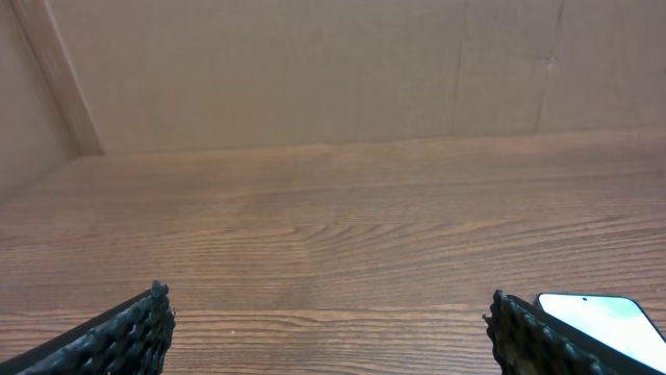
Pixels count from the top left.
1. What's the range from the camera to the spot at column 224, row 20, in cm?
Approx. 53.4 centimetres
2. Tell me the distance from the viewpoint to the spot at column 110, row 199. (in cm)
Approx. 50.4 centimetres
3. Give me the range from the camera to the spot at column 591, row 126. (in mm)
Approx. 584 millimetres
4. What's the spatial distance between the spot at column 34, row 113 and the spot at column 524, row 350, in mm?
Approx. 793 millimetres
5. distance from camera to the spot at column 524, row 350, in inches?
Approx. 3.2 inches
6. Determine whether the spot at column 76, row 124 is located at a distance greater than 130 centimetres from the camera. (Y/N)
N
